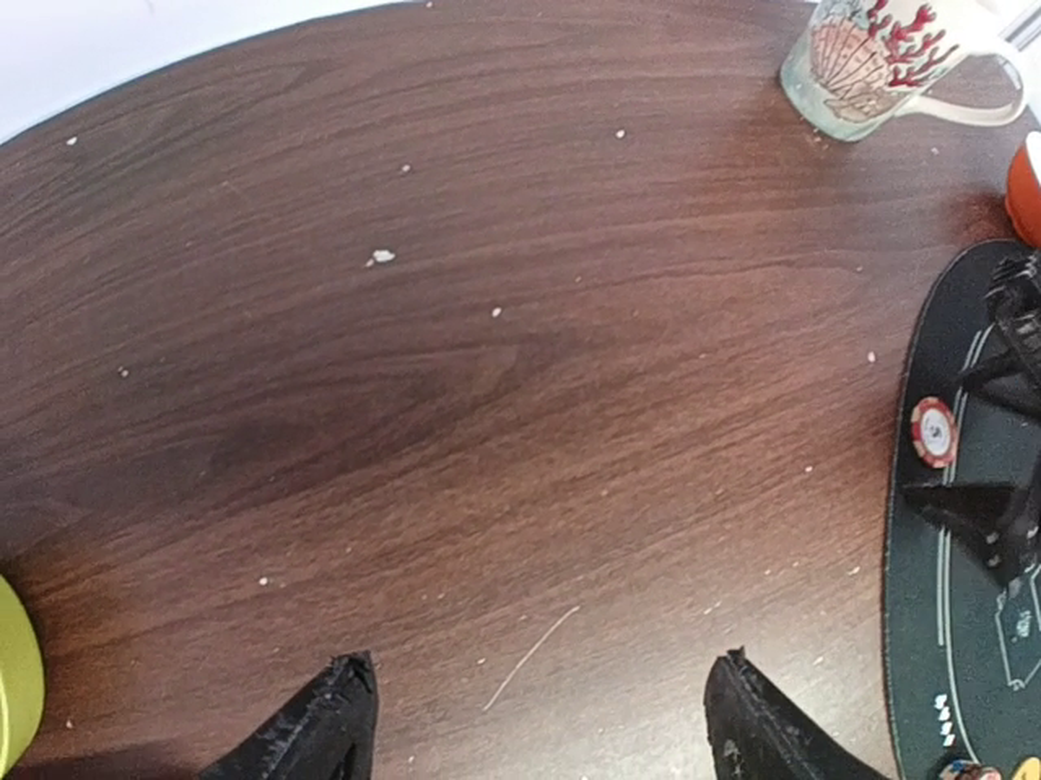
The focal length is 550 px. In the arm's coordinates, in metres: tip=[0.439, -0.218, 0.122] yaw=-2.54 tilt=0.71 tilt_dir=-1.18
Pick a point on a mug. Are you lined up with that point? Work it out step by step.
Mug: at (862, 65)
Going straight down, the gripper lands at: (492, 615)
Gap right in the image ≈ 0.192 m
Gap up in the image ≈ 0.271 m
Image right, in the arm's axes = (cos(yaw), sin(yaw)) = (cos(-2.54), sin(-2.54)) = (-0.824, -0.566)
Image up, in the arm's axes = (-sin(yaw), cos(yaw)) = (0.566, -0.824)
Move = gap right × image right + gap up × image up = 0.192 × (-0.824, -0.566) + 0.271 × (0.566, -0.824) = (-0.005, -0.332) m
New position = tip + move = (0.439, -0.218) + (-0.005, -0.332) = (0.434, -0.550) m
Distance to move = √((-0.005)² + (-0.332)²) = 0.332 m
Lined up (within 0.02 m)? 0.332 ≥ 0.02, so no
